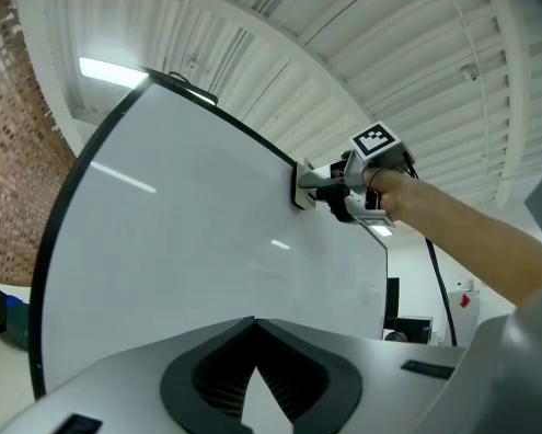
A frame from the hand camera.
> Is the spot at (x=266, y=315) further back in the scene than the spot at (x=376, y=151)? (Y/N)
Y
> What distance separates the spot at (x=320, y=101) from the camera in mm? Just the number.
1324
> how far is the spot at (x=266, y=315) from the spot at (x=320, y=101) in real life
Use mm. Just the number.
1672
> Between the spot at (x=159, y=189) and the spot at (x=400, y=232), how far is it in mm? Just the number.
4328
